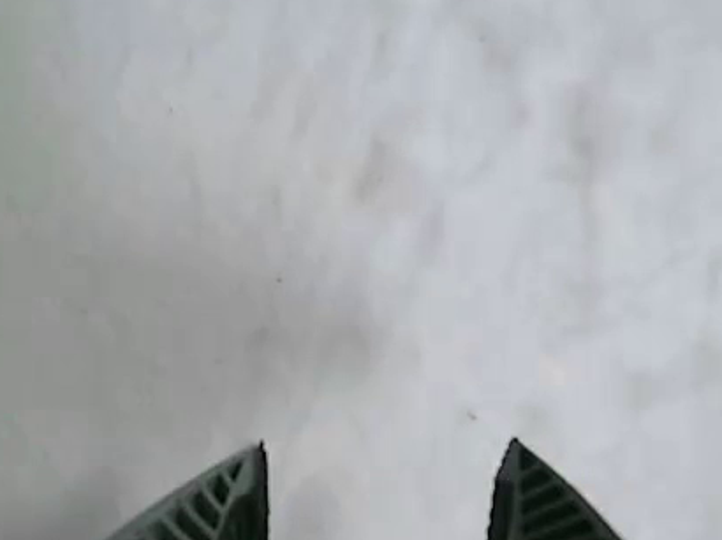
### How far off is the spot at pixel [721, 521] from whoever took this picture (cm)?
About 14.5 cm.

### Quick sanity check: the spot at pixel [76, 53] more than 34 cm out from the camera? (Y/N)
N

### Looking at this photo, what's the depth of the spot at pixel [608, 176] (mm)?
I'd say 143 mm.

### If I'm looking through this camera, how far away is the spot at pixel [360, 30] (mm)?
143 mm.

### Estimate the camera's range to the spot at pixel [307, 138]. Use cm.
It's roughly 14.3 cm from the lens.

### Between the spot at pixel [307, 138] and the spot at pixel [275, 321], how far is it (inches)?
Roughly 1.3 in in a straight line.

